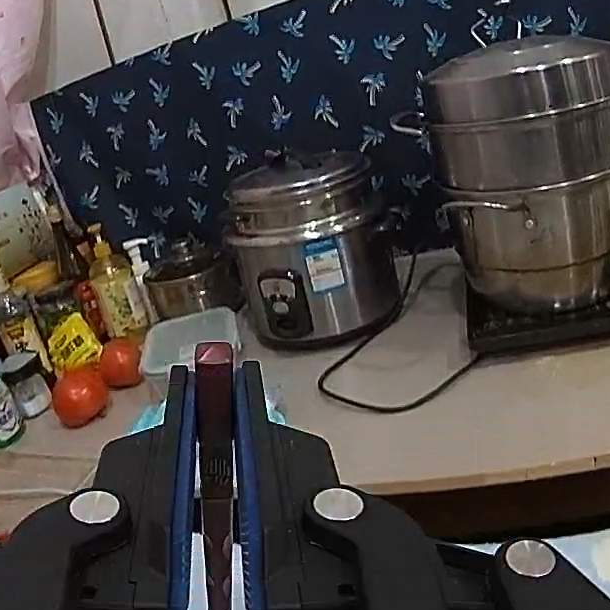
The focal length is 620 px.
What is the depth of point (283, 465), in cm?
9.0
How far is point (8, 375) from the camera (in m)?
0.936
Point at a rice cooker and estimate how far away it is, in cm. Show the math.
Pixel: (310, 243)
Edges: (238, 263), (386, 234)
Size in the image = sqrt((386 - 238)^2 + (263 - 234)^2) = 151 px
Actual size ≈ 22.5 cm
Distance = focal length * actual size / size in the image = 620 * 22.5 / 151 = 92.4 cm
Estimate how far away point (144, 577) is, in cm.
6.8
